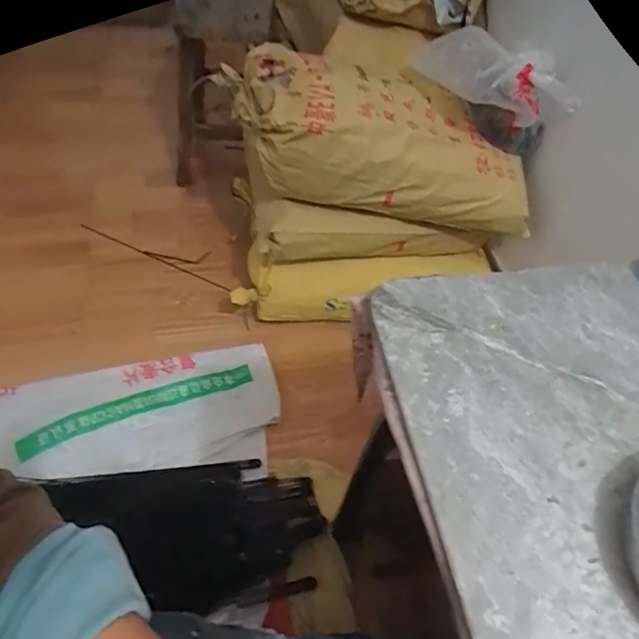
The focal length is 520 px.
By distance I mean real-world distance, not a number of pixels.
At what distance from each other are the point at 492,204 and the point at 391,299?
814 millimetres

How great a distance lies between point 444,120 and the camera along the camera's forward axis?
3.945 feet

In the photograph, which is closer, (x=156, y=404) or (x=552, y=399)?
(x=552, y=399)

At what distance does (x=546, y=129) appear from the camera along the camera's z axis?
3.821 feet

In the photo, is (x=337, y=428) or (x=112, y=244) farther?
(x=112, y=244)

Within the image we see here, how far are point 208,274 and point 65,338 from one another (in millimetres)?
405

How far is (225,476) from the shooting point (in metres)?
1.059

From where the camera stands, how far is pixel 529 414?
1.255 ft

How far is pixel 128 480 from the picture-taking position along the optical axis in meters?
1.046

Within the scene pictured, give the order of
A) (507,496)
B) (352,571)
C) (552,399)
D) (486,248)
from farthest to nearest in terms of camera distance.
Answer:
(486,248) → (352,571) → (552,399) → (507,496)

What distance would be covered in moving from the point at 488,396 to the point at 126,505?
775 millimetres

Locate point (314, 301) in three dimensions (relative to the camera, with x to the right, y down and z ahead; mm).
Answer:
(-14, -48, 1355)

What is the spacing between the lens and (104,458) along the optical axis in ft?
3.705

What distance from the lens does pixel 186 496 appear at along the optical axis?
979 millimetres

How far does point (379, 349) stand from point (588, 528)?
0.186m

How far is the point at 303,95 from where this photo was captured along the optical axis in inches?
40.31

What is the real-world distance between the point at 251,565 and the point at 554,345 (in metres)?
0.731

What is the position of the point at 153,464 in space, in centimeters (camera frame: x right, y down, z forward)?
(-36.6, 32.0, 114.4)

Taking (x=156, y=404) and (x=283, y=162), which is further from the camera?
(x=156, y=404)

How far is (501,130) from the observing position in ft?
3.679

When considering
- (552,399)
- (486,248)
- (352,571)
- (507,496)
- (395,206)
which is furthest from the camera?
(486,248)

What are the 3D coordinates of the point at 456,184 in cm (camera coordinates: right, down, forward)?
(29.1, -28.6, 110.0)

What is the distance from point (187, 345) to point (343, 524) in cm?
64.8
